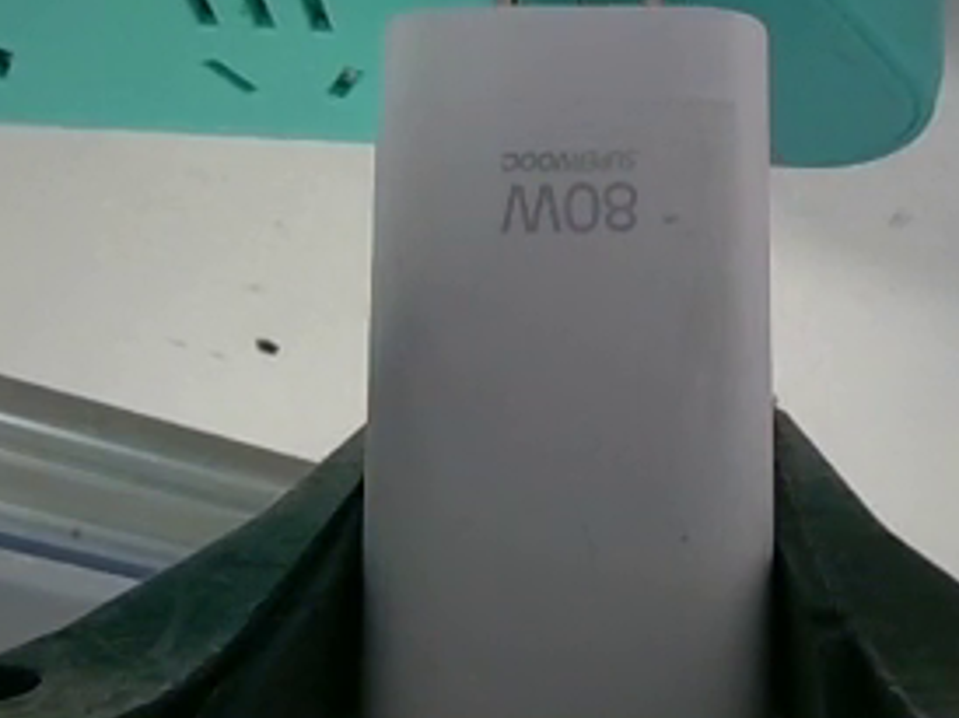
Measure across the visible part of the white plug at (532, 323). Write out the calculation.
Real size ≈ 3.1 cm
Opposite edges: (372, 323), (768, 323)
Size in the image = 768 − 372 = 396 px
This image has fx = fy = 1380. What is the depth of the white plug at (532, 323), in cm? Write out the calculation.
Depth = focal length × real size / size in the image = 1380 × 3.1 / 396 = 10.8 cm
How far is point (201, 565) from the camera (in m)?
0.098
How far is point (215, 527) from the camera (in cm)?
33.3
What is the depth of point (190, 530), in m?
0.336
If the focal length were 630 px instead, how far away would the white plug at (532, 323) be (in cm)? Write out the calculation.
Depth = focal length × real size / size in the image = 630 × 3.1 / 396 = 4.9 cm
